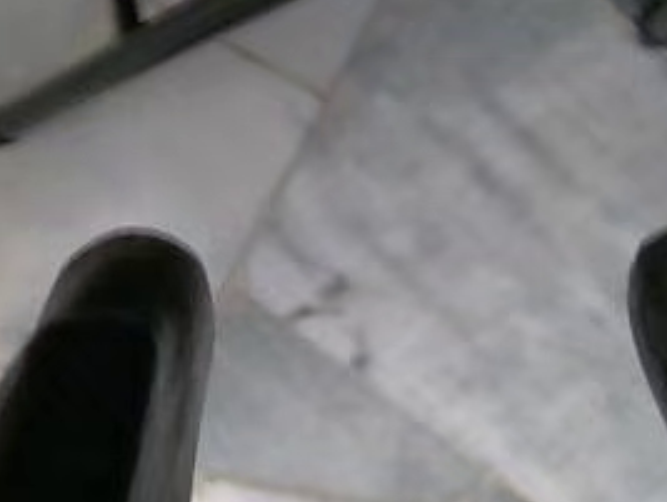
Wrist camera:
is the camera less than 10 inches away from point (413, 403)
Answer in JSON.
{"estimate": false}

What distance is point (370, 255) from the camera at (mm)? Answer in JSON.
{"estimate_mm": 693}

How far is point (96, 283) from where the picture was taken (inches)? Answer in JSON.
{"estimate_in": 3.3}

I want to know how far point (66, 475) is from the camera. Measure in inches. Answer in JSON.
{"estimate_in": 2.4}

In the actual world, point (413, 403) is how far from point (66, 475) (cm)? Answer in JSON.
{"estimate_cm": 64.8}

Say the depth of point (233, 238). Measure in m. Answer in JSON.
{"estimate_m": 0.675}

